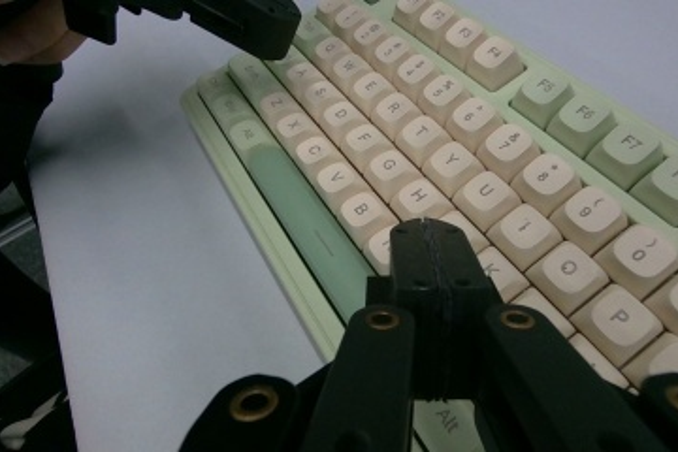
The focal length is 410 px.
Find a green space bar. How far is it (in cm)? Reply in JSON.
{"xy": [336, 262], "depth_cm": 14.3}
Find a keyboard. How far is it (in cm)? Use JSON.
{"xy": [411, 119], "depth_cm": 16.8}
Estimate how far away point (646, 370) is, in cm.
10.8
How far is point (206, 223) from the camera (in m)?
0.197
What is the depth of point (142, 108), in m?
0.254
